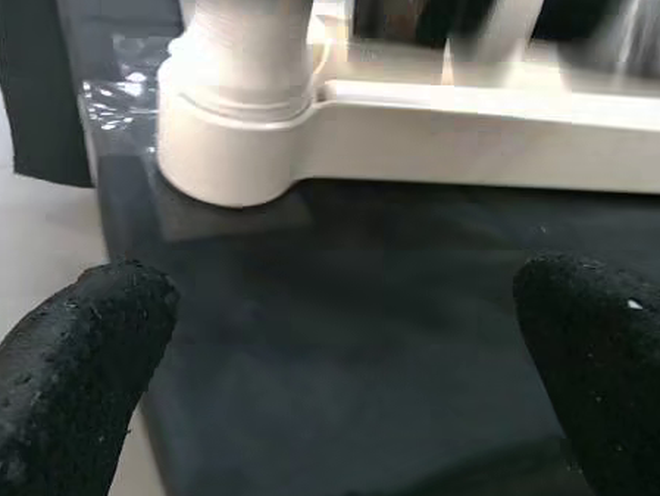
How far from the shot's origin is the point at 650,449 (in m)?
0.072

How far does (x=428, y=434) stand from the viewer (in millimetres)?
206

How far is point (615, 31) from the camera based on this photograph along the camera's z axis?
15.3cm

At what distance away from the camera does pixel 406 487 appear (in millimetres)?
195

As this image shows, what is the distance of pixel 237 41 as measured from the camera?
0.209 meters

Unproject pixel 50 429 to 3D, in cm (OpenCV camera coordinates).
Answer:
(-2.9, 1.9, 6.2)

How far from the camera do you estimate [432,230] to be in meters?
0.279

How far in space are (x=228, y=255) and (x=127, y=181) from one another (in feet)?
0.197

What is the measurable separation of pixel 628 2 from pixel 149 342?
135mm

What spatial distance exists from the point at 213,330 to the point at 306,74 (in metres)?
0.103

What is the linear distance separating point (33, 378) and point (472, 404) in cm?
17.9

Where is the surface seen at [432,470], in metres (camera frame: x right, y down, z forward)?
(0.033, 0.072, 0.200)

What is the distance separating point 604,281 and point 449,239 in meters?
0.192

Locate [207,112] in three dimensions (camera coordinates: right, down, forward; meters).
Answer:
(-0.047, -0.051, 0.226)

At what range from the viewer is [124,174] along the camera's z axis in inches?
10.23

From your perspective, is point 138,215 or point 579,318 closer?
point 579,318

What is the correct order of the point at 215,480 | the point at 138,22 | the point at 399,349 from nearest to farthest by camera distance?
the point at 215,480
the point at 399,349
the point at 138,22

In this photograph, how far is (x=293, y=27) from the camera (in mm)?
209

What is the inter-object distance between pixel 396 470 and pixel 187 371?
0.075 m

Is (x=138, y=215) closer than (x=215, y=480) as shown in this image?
No

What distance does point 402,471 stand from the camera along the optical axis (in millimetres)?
196

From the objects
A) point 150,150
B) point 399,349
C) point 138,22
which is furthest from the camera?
point 138,22
